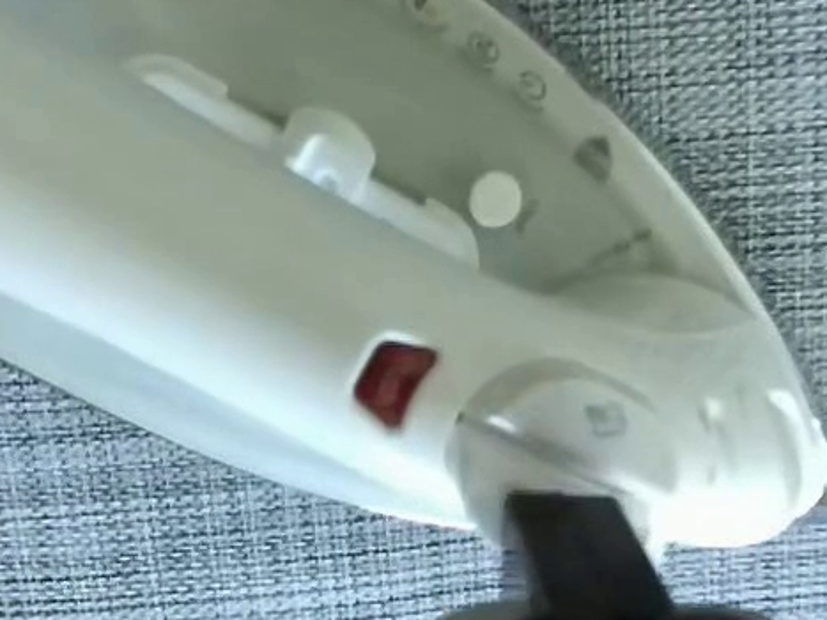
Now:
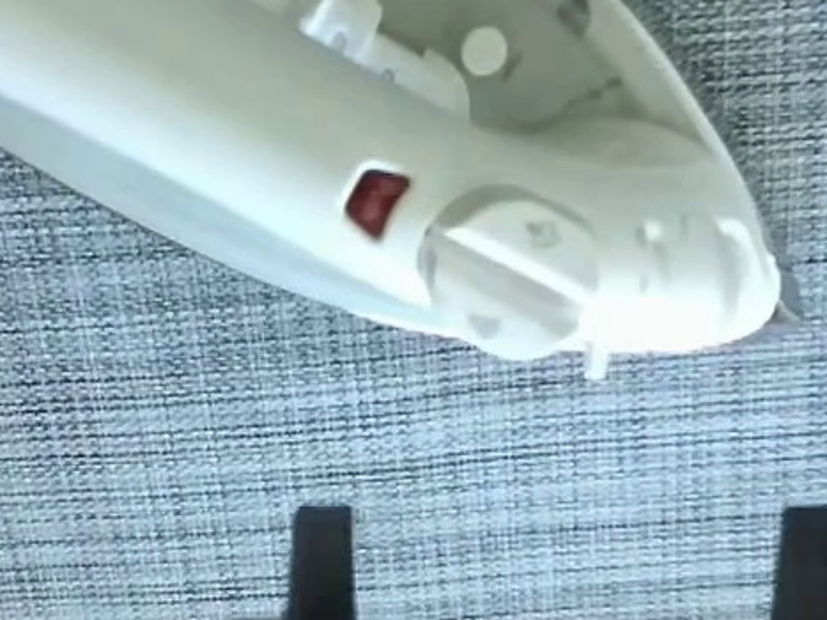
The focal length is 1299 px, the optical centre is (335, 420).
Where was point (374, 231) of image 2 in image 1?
[391, 417]
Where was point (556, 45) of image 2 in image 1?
[576, 192]
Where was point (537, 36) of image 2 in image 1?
[554, 182]
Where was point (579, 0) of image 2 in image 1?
[599, 142]
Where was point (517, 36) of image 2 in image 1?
[532, 182]
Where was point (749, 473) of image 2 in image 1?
out of view
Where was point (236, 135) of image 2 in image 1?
[213, 302]
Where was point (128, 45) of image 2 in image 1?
[76, 189]
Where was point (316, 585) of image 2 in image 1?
on the gripper
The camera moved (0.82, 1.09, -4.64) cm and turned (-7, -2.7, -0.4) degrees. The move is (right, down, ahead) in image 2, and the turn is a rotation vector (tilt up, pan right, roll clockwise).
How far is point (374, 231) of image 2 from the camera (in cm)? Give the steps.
In image 1: (391, 417)
Lens distortion: small
Corrected for the turn = (391, 417) rotated by (7, 2.7, 0.4) degrees = (454, 258)
Parallax in x = 454 − 374 = 80 px
Pixels from centre = 454 − 335 = 119 px
Depth = (focal length × move right − pixels from centre × move ahead) / parallax = (1299 × 0.82 − 119 × (-4.64)) / 80 = (1065.18 − (-552.16)) / 80 = 1617.34 / 80 = 20.2 cm
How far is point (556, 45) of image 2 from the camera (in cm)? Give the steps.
In image 1: (576, 192)
Lens distortion: small
Corrected for the turn = (576, 192) rotated by (7, 2.7, 0.4) degrees = (650, 23)
Parallax in x = 650 − 556 = 94 px
Pixels from centre = 650 − 335 = 315 px
Depth = (focal length × move right − pixels from centre × move ahead) / parallax = (1299 × 0.82 − 315 × (-4.64)) / 94 = (1065.18 − (-1461.6)) / 94 = 2526.78 / 94 = 26.9 cm
